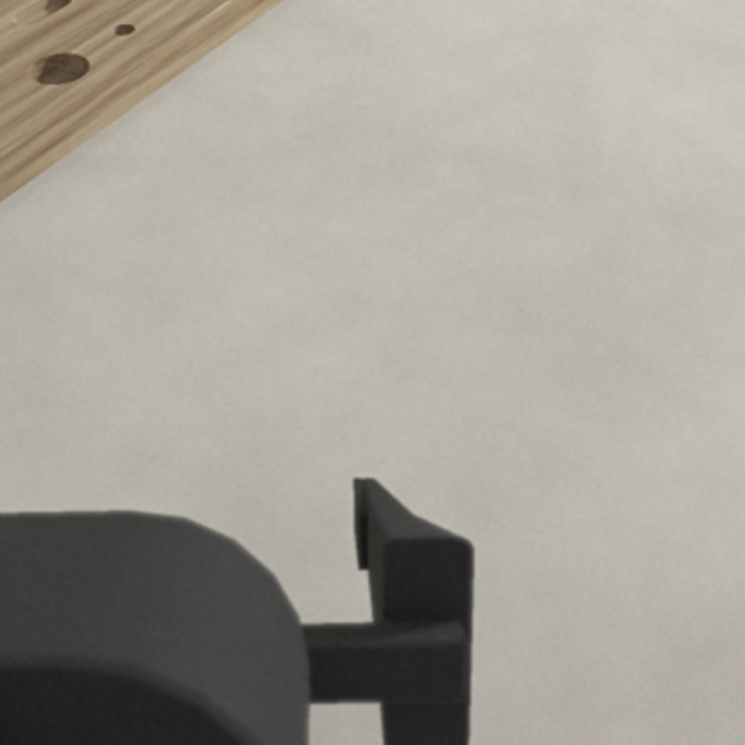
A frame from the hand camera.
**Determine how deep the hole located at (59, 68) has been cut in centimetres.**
0.9 cm.

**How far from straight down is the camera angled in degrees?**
41°.

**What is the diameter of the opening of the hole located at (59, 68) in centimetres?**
2.2 cm.

